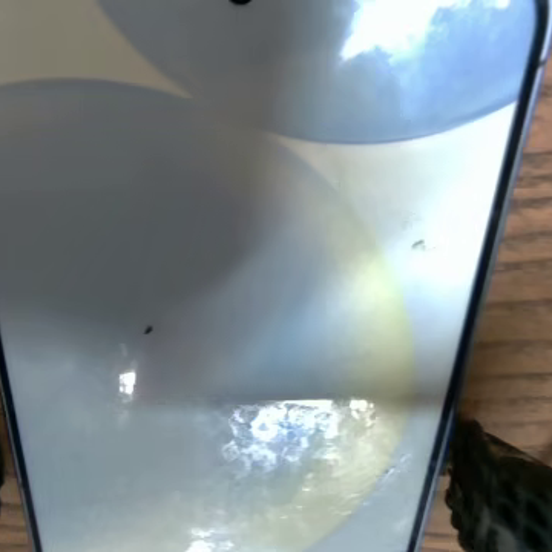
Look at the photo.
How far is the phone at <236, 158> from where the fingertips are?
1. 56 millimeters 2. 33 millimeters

1

